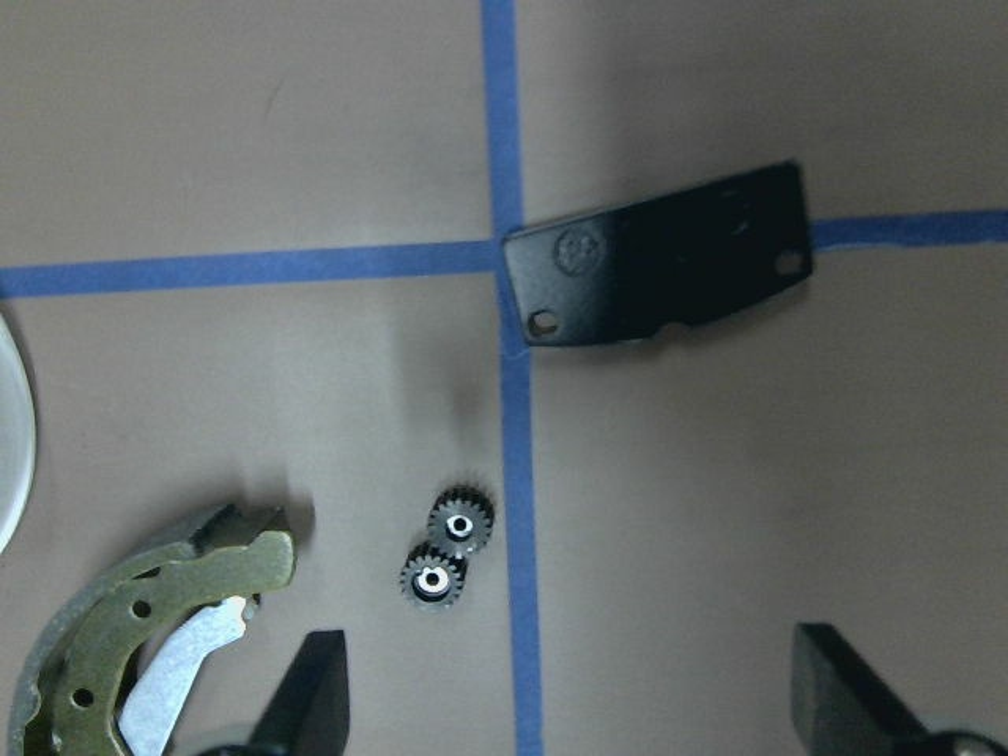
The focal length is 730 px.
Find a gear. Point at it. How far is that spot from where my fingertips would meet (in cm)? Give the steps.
Where the fingertips would meet: at (564, 642), depth ≈ 16.0 cm
Gear: at (460, 523), depth ≈ 24.3 cm
Forward = object depth − fingertip depth = 24.3 − 16.0 = 8.3 cm
Right of the fingertips ≈ -2.8 cm
Down from the fingertips ≈ -1.0 cm
Distance = √(forward² + right² + down²) = √(8.3² + (-2.8)² + (-1.0)²) = 8.8 cm
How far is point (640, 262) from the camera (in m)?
0.218
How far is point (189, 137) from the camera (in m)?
0.224
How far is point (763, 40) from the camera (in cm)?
21.2
